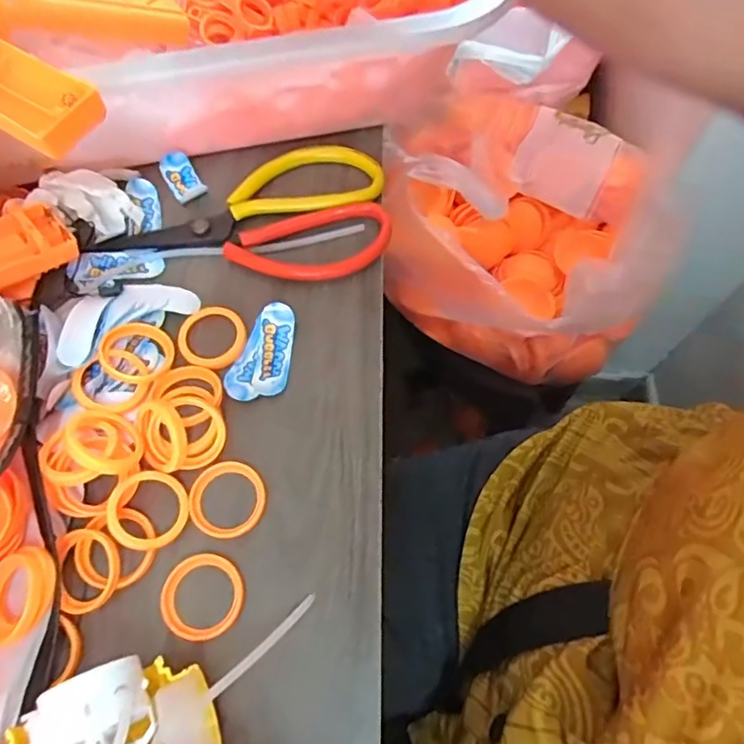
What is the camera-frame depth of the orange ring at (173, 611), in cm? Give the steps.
Edge pixels: (202, 553), (202, 642)
Real span parallel to the image plane ~ 3.9 cm
Span in pixels = 642 - 553 = 89 px
Focal length ~ 580 px
Depth = focal length * real span / span in pixels = 580 * 3.9 / 89 = 25.4 cm
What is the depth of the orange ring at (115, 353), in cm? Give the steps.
Edge pixels: (96, 355), (175, 355)
Real span parallel to the image plane ~ 3.9 cm
Span in pixels = 175 - 96 = 79 px
Depth = focal length * real span / span in pixels = 580 * 3.9 / 79 = 28.6 cm
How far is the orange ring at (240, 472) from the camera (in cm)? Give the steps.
Edge pixels: (227, 461), (227, 539)
Real span parallel to the image plane ~ 3.7 cm
Span in pixels = 539 - 461 = 78 px
Depth = focal length * real span / span in pixels = 580 * 3.7 / 78 = 27.5 cm
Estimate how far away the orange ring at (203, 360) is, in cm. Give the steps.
Edge pixels: (176, 338), (246, 338)
Real span parallel to the image plane ~ 3.7 cm
Span in pixels = 246 - 176 = 70 px
Depth = focal length * real span / span in pixels = 580 * 3.7 / 70 = 30.7 cm
